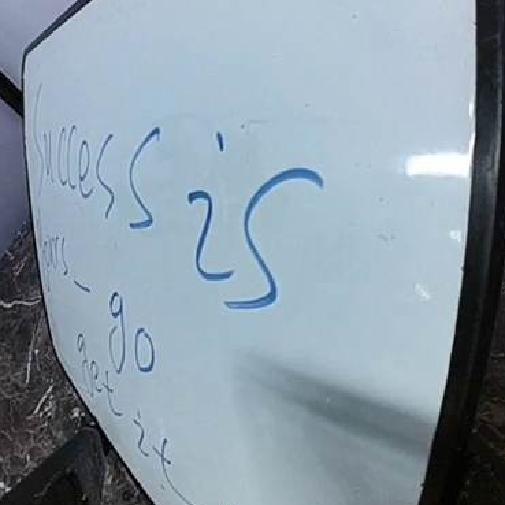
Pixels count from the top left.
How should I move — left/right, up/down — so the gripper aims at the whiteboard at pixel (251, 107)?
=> left by 0.2 inches; up by 2.5 inches
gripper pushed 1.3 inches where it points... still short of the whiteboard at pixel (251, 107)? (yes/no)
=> yes
